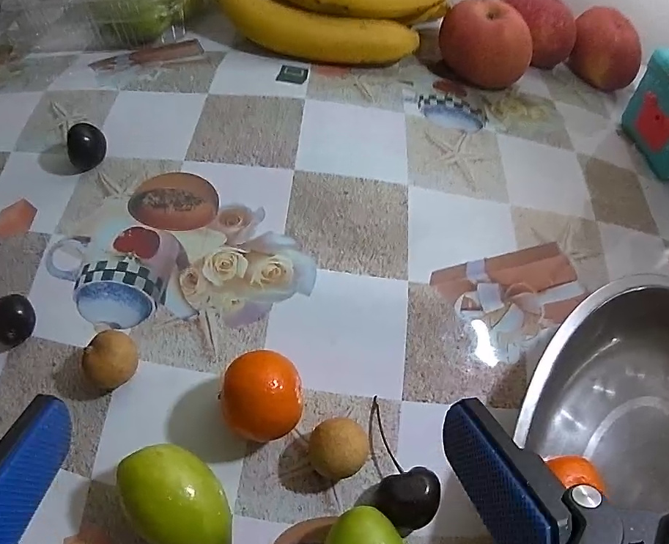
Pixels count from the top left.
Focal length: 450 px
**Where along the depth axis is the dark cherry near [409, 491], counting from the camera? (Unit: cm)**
It's roughly 16.5 cm from the lens.

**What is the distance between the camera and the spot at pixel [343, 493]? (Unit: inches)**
It's roughly 7.0 in from the lens.

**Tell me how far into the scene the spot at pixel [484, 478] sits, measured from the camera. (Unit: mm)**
It's roughly 90 mm from the lens.

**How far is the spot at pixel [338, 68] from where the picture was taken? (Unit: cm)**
Depth: 31.0 cm.

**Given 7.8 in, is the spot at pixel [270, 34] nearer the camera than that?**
no

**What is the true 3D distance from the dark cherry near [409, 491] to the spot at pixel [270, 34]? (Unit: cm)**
Just about 30.0 cm.

